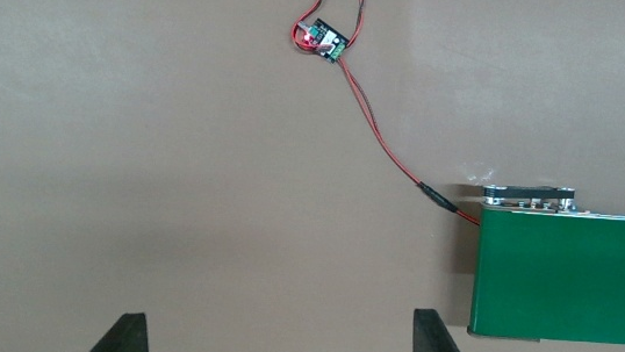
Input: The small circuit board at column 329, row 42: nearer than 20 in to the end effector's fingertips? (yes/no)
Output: Yes
